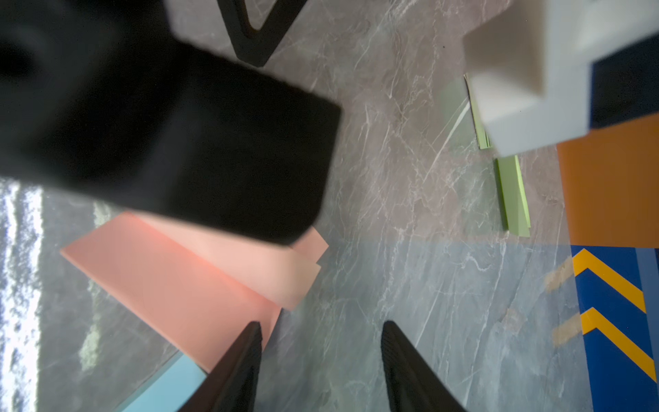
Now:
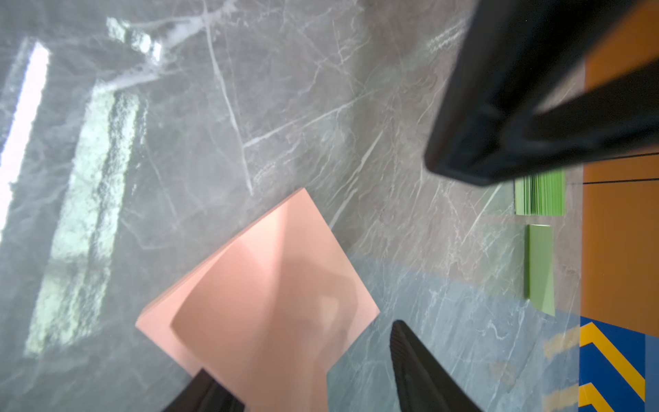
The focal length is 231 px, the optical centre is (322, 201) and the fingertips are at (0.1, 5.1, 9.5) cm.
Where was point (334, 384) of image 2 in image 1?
[301, 325]
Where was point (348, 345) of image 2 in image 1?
[310, 285]
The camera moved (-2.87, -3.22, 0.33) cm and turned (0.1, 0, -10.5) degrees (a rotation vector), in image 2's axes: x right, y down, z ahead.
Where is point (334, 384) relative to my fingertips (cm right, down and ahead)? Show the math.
Same point in image 1: (301, 325)
Lens distortion: small
Without the rotation = (301, 325) rotated by (-0.1, 0, 10.5) degrees = (279, 320)
Parallax in y = 320 - 384 = -64 px
Pixels from centre = 320 - 201 = 119 px
Depth = (focal length × move down - pixels from centre × move ahead) / parallax = (231 × (-3.22) - 119 × 0.33) / (-64) = (-743.82 - 39.27) / (-64) = -783.09 / (-64) = 12.2 cm
Right of the camera ≈ 0.6 cm
Down from the camera ≈ 9.1 cm
Offset = (right, down, depth) - fingertips = (0.6, 9.1, 12.2) - (0.1, 5.1, 9.5) = (0.5, 4.0, 2.7) cm
Is that point where the fingertips would close? no
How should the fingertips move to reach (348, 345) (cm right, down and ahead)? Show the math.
Same point in image 1: (310, 285)
Lens distortion: small
Without the rotation = (310, 285) rotated by (-0.1, 0, 10.5) degrees = (295, 282)
Parallax in y = 282 - 345 = -63 px
Pixels from centre = 282 - 201 = 81 px
Depth = (focal length × move down - pixels from centre × move ahead) / parallax = (231 × (-3.22) - 81 × 0.33) / (-63) = (-743.82 - 26.73) / (-63) = -770.55 / (-63) = 12.2 cm
Right of the camera ≈ 1.4 cm
Down from the camera ≈ 7.1 cm
Offset = (right, down, depth) - fingertips = (1.4, 7.1, 12.2) - (0.1, 5.1, 9.5) = (1.3, 2.0, 2.7) cm
Is that point where the fingertips would close? no
